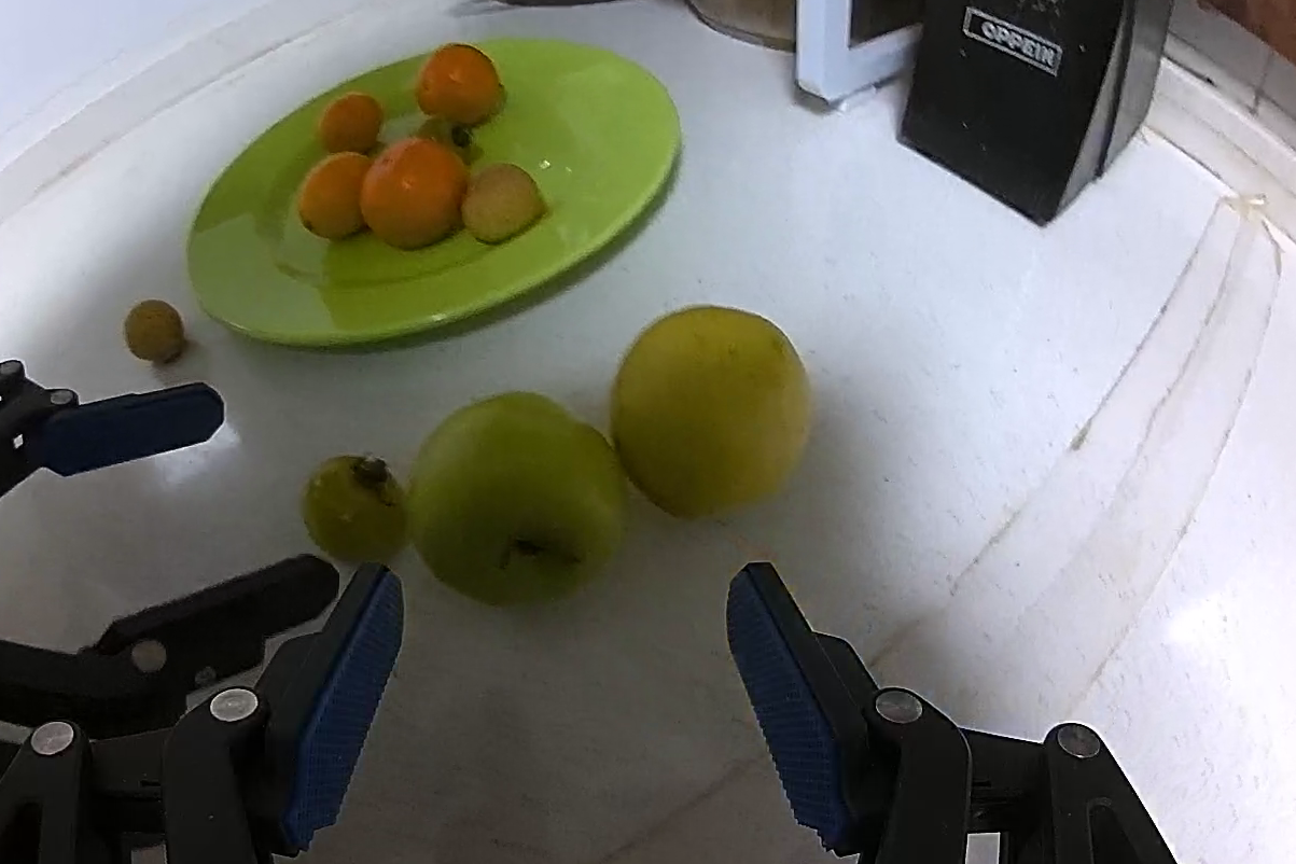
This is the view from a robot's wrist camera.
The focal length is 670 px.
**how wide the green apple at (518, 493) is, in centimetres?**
Somewhere near 4.8 centimetres.

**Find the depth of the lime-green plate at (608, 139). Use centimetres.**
That's 26.1 centimetres.

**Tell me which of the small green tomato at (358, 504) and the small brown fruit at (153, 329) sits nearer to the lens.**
Should be the small green tomato.

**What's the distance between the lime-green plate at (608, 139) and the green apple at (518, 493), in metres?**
That's roughly 0.182 metres.

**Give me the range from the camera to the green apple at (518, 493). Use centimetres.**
Around 13.2 centimetres.

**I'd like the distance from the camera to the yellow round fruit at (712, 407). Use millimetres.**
139 millimetres, roughly.

